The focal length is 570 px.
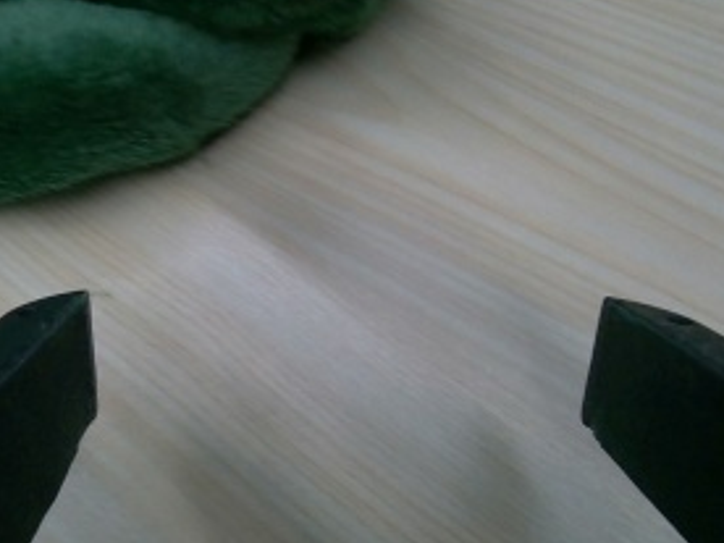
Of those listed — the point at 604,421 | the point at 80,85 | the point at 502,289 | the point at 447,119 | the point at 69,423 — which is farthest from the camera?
the point at 447,119

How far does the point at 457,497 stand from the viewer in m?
0.12

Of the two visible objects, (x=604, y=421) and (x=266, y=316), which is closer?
(x=604, y=421)

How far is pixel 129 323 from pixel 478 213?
9.1 centimetres

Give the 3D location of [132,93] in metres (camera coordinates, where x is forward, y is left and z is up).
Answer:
(0.128, 0.054, 0.042)

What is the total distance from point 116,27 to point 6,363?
0.308 ft

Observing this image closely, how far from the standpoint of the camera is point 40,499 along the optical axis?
6.4 cm

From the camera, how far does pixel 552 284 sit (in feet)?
0.47

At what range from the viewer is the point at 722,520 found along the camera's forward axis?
0.07 m

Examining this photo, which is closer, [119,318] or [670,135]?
[119,318]

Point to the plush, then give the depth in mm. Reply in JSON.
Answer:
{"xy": [14, 80], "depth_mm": 115}

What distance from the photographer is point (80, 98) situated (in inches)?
4.82

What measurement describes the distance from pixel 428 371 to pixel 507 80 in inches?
3.76

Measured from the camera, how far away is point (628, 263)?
0.15 meters

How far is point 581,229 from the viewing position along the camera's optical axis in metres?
0.15

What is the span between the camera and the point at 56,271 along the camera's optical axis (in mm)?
132

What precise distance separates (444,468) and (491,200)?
2.75 inches

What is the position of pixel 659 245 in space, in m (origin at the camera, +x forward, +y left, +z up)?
(0.152, -0.073, 0.007)
